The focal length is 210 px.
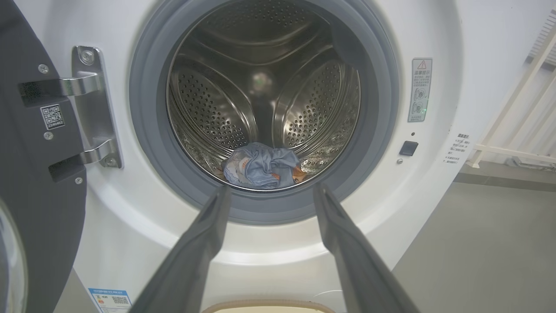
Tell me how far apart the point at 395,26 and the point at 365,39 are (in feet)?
0.121

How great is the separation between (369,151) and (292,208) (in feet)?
0.480

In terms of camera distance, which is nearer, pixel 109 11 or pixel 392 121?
pixel 109 11

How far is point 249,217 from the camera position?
1.109 feet

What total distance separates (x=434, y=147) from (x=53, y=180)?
17.53 inches

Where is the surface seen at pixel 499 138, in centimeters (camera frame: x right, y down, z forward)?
(150.5, -20.4, 138.1)

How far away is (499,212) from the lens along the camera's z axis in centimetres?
110.8

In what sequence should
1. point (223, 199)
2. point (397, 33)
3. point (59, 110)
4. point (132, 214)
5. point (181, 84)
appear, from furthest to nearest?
point (181, 84)
point (132, 214)
point (397, 33)
point (59, 110)
point (223, 199)

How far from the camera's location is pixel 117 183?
276 millimetres

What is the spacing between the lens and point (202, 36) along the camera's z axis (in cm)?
49.4

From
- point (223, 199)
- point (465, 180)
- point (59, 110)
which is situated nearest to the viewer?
point (223, 199)

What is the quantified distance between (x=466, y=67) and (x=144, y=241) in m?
0.482

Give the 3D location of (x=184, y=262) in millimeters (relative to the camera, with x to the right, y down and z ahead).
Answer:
(-30, 30, 65)

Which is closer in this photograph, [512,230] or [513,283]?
[513,283]

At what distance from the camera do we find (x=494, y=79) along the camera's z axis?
246mm

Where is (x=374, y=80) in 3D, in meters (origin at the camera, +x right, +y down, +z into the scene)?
(0.115, -0.105, 0.253)

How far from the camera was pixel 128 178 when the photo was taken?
0.276m

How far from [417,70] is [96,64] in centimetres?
35.4

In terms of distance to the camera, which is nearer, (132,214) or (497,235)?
(132,214)

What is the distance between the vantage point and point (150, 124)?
0.800 feet

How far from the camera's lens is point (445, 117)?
0.274 metres

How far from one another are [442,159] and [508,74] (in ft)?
0.412

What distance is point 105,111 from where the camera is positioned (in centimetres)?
22.7
